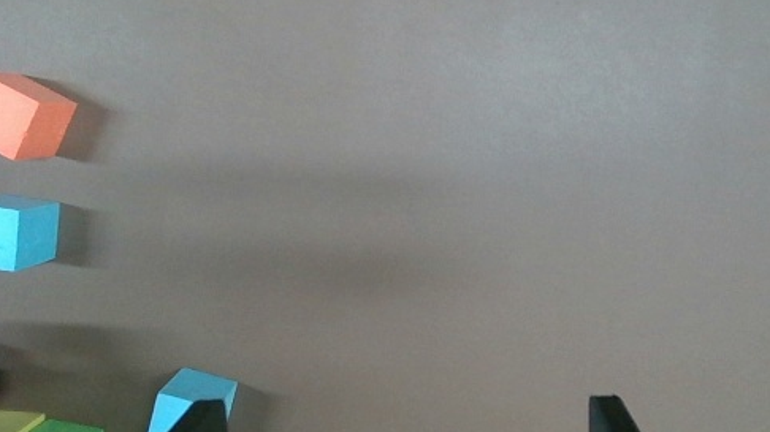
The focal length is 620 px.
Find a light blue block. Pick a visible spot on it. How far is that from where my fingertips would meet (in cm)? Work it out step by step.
Where the fingertips would meet: at (410, 407), depth: about 16.4 cm
Light blue block: at (8, 233), depth: about 55.8 cm
Ahead = object depth - fingertip depth = 55.8 - 16.4 = 39.4 cm
Right of the fingertips: about -39.5 cm
Down from the fingertips: about -1.5 cm
Straight-line distance = sqrt(ahead^2 + right^2 + down^2) = sqrt(39.4^2 + (-39.5)^2 + (-1.5)^2) = 55.8 cm
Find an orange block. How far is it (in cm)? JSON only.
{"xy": [11, 114], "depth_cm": 54.7}
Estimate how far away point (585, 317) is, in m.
0.623
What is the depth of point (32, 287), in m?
0.627
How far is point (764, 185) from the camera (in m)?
0.606
